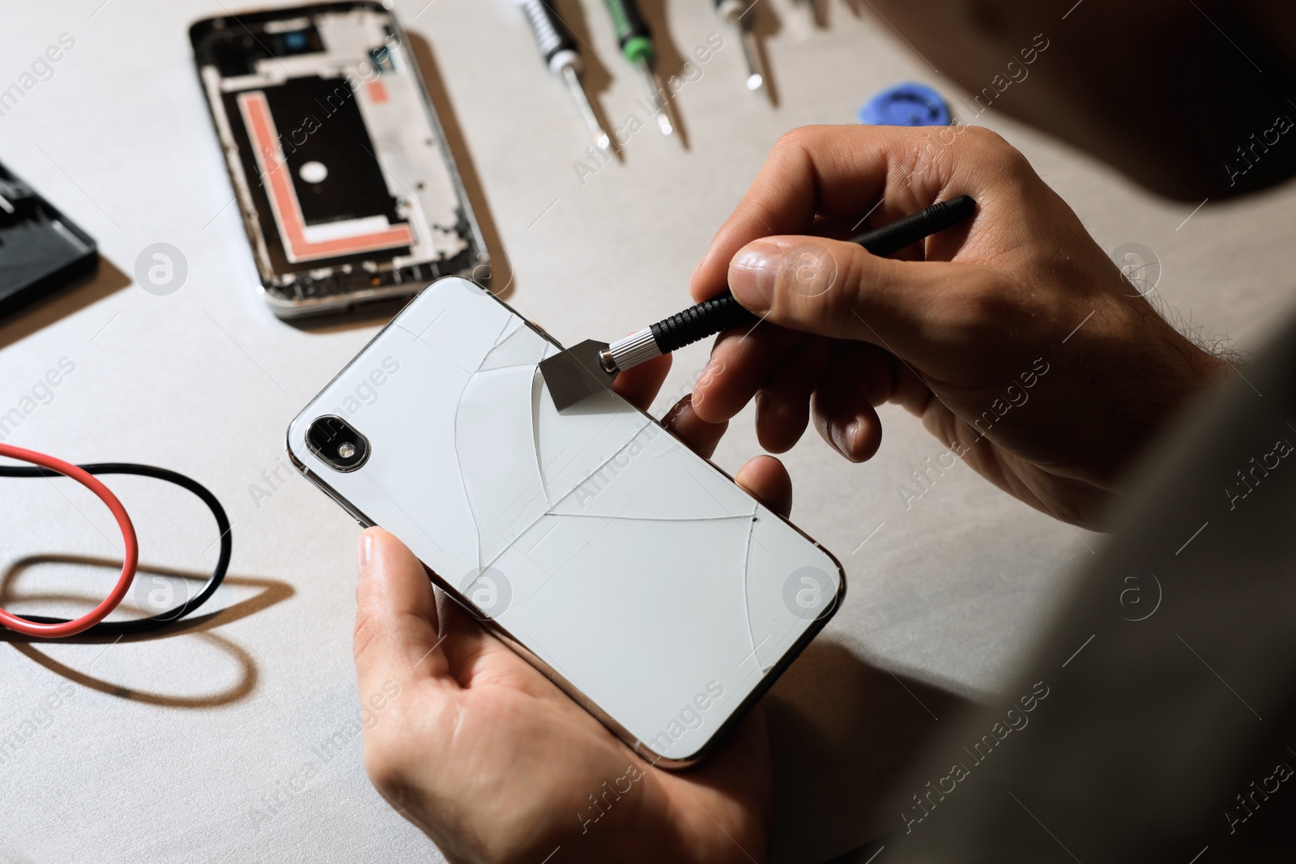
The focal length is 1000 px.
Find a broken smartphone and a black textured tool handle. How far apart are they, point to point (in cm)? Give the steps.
Broken smartphone: pixel (568, 524), depth: about 25.9 cm
Black textured tool handle: pixel (870, 240), depth: about 27.7 cm
Difference in the image plane: about 11.2 cm
Depth difference = 27.7 - 25.9 = 1.8 cm
Straight-line distance = sqrt(difference in the image plane^2 + depth difference^2) = sqrt(11.2^2 + 1.8^2) = 11.3 cm
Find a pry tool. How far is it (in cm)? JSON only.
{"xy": [712, 317], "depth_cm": 28.5}
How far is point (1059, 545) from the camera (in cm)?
30.8
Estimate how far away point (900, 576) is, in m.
0.30
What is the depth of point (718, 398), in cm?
30.0
